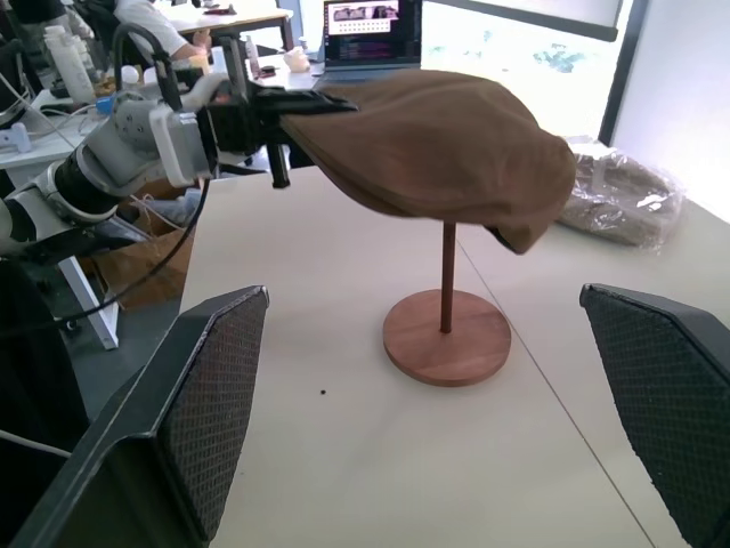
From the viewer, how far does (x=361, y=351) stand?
489mm

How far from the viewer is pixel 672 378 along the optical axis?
0.074 m

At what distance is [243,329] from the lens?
0.283ft

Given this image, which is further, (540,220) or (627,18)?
(627,18)

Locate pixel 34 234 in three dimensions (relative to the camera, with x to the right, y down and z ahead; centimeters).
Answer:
(-29.5, -3.6, 40.4)

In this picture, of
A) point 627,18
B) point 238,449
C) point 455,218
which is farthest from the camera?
point 627,18

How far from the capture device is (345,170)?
1.057 feet

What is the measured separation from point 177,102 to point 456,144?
0.694ft

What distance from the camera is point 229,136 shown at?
13.35 inches

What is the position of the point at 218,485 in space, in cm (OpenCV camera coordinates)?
(-2.3, 3.4, 7.2)

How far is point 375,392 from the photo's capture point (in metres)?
0.444

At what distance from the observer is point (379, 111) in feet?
1.104

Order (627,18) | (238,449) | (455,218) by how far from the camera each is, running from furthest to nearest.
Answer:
(627,18) > (455,218) > (238,449)

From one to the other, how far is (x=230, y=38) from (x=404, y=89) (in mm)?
134

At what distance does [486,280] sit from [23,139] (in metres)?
1.217

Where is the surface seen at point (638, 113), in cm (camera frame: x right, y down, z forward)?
(57.0, -32.7, 90.9)

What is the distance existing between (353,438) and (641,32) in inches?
37.54

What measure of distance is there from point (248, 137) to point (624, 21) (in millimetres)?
972

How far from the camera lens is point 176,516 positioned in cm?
6.4

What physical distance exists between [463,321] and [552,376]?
10.7 centimetres

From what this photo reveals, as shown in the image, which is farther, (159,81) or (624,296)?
(159,81)

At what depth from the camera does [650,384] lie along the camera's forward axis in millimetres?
79

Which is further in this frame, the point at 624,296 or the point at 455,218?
the point at 455,218
